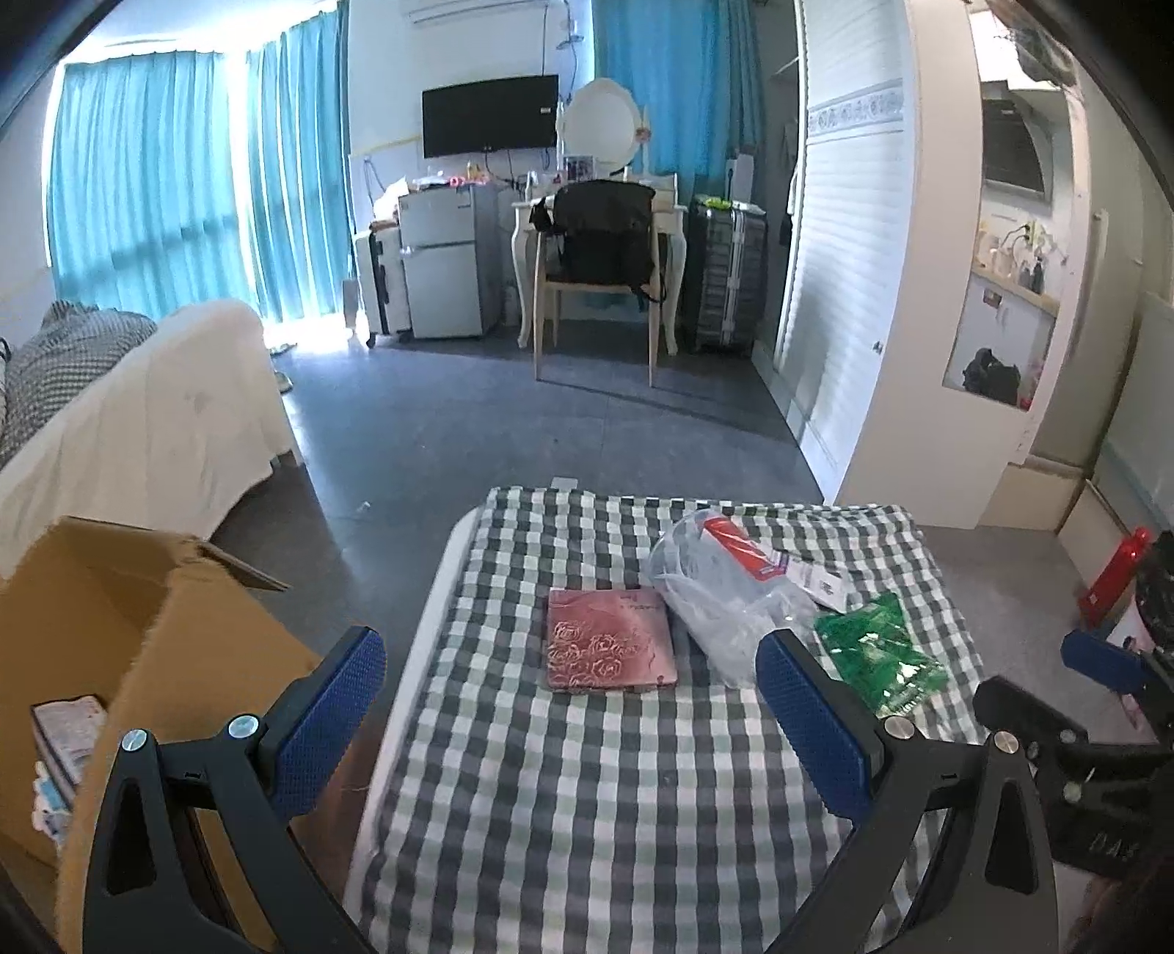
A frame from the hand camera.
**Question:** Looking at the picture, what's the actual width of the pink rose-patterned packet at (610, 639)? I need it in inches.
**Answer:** 2.8

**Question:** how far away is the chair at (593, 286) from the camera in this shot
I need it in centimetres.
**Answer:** 146.5

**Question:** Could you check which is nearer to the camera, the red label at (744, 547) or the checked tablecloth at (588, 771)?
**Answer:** checked tablecloth

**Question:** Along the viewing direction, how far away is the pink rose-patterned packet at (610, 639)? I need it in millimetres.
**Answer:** 246

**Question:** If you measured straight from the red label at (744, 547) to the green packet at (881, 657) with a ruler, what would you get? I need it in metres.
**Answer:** 0.118

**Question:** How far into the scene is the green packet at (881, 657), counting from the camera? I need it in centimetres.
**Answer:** 21.3

